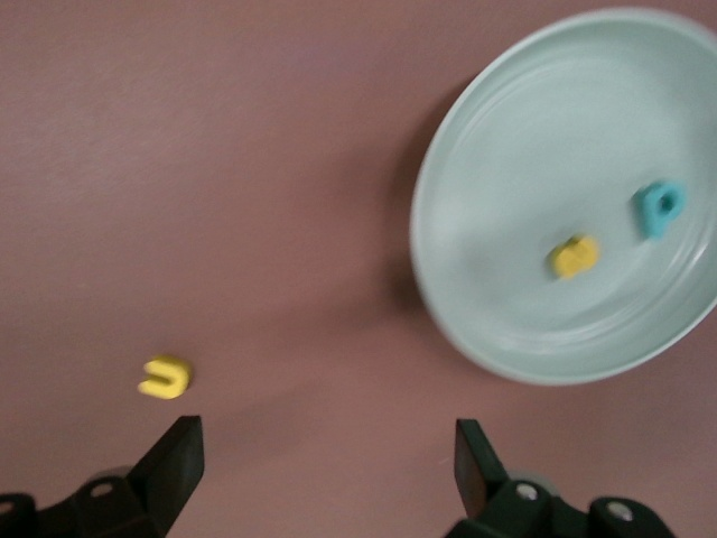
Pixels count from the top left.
(1) Judging by depth only, is the surface at column 389, row 285 nearer to the viewer than the surface at column 255, row 19?
(A) Yes
(B) No
Solution: (B)
(2) Where along the depth axis is the green plate located at column 528, row 169, counting from the camera?
(A) 24.4 centimeters
(B) 47.0 centimeters
(C) 12.7 centimeters
Solution: (A)
(3) distance from camera to the surface at column 676, row 242?
(A) 12.4 centimeters
(B) 26.1 centimeters
Solution: (B)
(4) Quick one: depth of the surface at column 692, row 137?
(A) 160.3 centimeters
(B) 24.2 centimeters
(C) 45.4 centimeters
(D) 85.3 centimeters
Solution: (B)
(5) What's the distance from my viewpoint to the surface at column 229, row 175?
(A) 97.7 centimeters
(B) 23.4 centimeters
(C) 11.5 centimeters
(D) 47.8 centimeters
Solution: (B)
(6) camera to the surface at column 547, row 275 distance pls
(A) 13.4 centimeters
(B) 6.8 centimeters
(C) 52.0 centimeters
(D) 26.4 centimeters
Solution: (D)
(7) I want to know how far the surface at column 692, row 137 is from the surface at column 229, row 175.
(A) 3.5 centimeters
(B) 13.3 centimeters
(C) 25.9 centimeters
(D) 6.8 centimeters
Solution: (C)
(8) Distance of the surface at column 267, row 387 from the lens?
(A) 40.0 centimeters
(B) 27.4 centimeters
Solution: (B)
